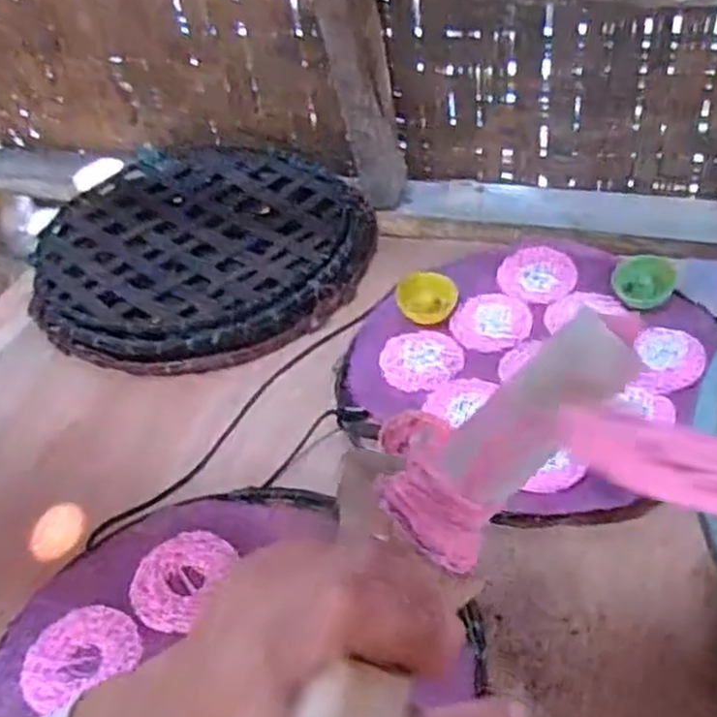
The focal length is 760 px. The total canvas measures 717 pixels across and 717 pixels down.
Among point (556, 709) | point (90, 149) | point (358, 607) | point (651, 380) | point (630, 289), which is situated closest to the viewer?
point (358, 607)

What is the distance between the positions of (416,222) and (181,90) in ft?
1.27

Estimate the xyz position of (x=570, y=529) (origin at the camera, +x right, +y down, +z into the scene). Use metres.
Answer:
(0.169, 0.136, 0.588)

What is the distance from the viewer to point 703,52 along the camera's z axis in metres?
0.85

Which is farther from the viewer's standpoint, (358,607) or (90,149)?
(90,149)

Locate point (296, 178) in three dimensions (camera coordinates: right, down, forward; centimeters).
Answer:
(-7.5, -22.5, 99.9)

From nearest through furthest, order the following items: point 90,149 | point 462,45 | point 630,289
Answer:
point 630,289 < point 462,45 < point 90,149

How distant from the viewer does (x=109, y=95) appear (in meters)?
1.17

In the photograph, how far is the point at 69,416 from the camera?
0.76m

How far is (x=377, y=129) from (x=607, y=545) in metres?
0.59

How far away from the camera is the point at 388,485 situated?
289mm

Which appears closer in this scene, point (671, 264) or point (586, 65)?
point (671, 264)

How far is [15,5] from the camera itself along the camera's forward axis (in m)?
1.14

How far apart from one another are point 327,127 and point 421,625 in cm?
98.8

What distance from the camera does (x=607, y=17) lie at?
882mm

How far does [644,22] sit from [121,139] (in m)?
0.75

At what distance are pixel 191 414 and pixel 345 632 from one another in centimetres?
59.0

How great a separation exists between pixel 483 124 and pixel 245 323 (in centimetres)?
43.3

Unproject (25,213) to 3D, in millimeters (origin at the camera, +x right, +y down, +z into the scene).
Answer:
(-552, -238, 1365)

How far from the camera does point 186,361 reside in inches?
31.39

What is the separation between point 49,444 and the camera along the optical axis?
0.74 m

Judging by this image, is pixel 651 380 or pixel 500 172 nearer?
pixel 651 380

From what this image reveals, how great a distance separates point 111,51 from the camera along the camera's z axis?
1.11 meters
